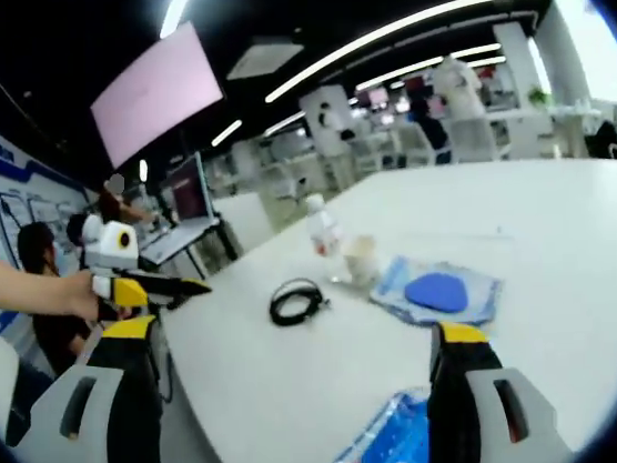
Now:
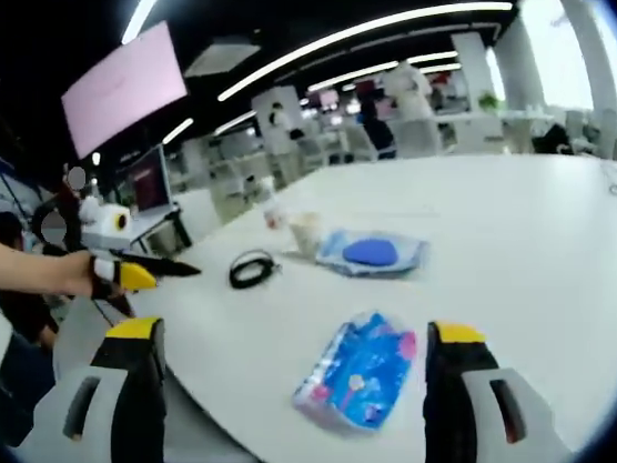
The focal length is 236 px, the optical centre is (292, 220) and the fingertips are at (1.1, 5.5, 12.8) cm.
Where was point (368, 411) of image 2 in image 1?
out of view
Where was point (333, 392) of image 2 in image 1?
out of view
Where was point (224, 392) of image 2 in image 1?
[249, 452]
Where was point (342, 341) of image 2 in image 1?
[393, 414]
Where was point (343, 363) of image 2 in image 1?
[389, 444]
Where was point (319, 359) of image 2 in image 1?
[361, 432]
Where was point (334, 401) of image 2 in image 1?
out of view
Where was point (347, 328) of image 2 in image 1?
[401, 399]
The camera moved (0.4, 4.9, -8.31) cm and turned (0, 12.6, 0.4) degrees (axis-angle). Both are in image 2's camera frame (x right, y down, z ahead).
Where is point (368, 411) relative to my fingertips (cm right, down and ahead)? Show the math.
Same point in image 1: out of view, so can't triangulate
Depth by eye ≈ 16.7 cm
Right of the camera ≈ 7.5 cm
Down from the camera ≈ 18.9 cm
Offset = (right, down, depth) − fingertips = (7.5, 18.9, 16.7) − (1.1, 5.5, 12.8) = (6.4, 13.4, 3.9) cm
Between the fingers? no
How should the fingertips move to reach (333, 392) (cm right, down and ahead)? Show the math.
Same point in image 1: out of view, so can't triangulate
Depth by eye ≈ 17.9 cm
Right of the camera ≈ 3.9 cm
Down from the camera ≈ 16.5 cm
Offset = (right, down, depth) − fingertips = (3.9, 16.5, 17.9) − (1.1, 5.5, 12.8) = (2.8, 11.0, 5.1) cm
Between the fingers? no
